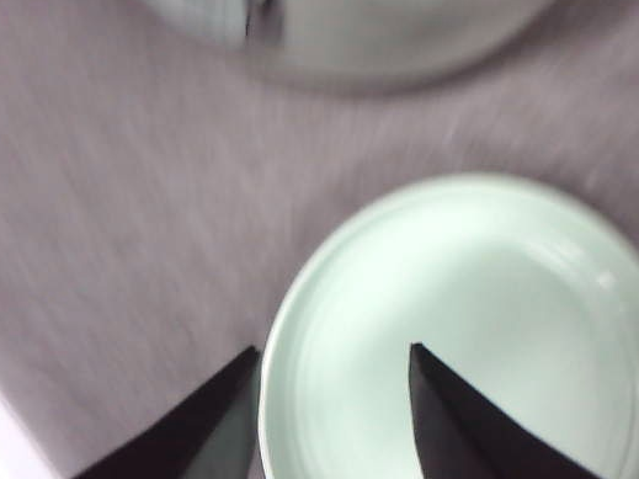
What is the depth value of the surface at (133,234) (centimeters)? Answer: I'd estimate 25.8 centimeters.
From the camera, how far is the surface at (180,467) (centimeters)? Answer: Approximately 7.8 centimeters.
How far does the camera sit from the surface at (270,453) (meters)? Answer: Its depth is about 0.254 meters.
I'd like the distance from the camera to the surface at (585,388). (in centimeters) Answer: It's roughly 27.2 centimeters from the lens.
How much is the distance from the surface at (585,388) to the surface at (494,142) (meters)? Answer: It comes to 0.129 meters.
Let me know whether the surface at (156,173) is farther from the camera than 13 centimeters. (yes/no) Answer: Yes
